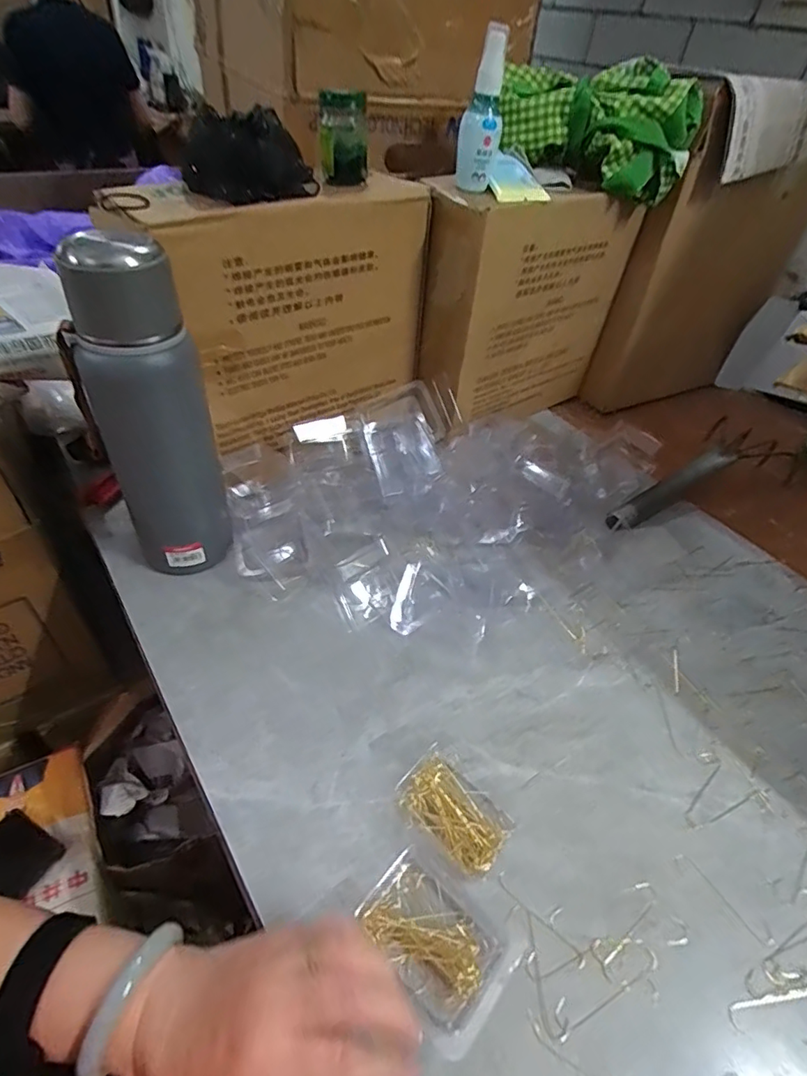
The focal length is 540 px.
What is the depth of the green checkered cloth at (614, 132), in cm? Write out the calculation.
Edges: (502, 128), (700, 128)
True size: about 21.2 cm
Size in the image = 700 - 502 = 198 px
Depth = focal length * true size / size in the image = 540 * 21.2 / 198 = 57.8 cm
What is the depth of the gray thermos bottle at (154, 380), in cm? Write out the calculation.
Edges: (97, 229), (196, 573)
True size: about 28.8 cm
Size in the image = sqrt((196 - 97)^2 + (573 - 229)^2) = 358 px
Depth = focal length * true size / size in the image = 540 * 28.8 / 358 = 43.4 cm
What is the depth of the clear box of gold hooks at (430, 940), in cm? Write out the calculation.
Edges: (369, 892), (493, 1009)
True size: about 10.0 cm
Size in the image = sqrt((493 - 369)^2 + (1009 - 892)^2) = 170 px
Depth = focal length * true size / size in the image = 540 * 10.0 / 170 = 31.8 cm
